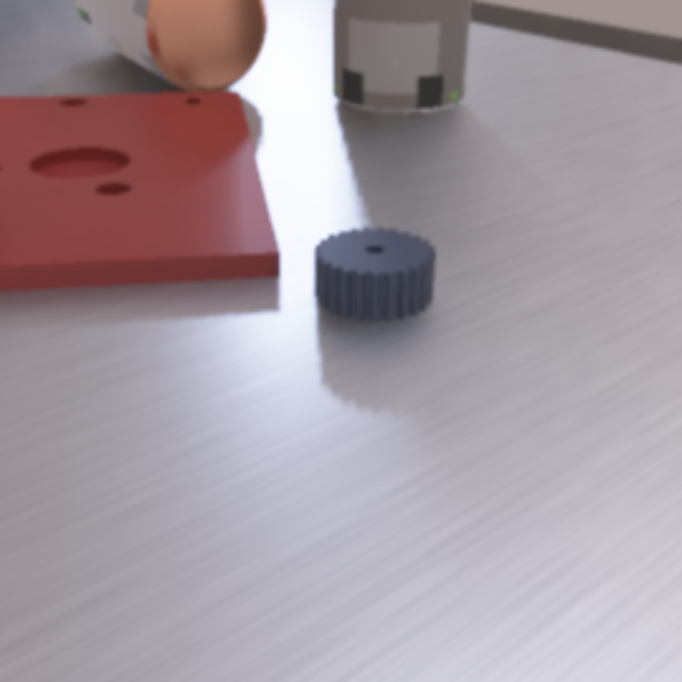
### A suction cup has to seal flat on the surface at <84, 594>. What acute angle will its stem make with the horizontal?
90 deg

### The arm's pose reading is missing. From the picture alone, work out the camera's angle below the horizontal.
28 deg

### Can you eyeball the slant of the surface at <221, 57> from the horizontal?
90 deg

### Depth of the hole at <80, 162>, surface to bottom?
0.5cm

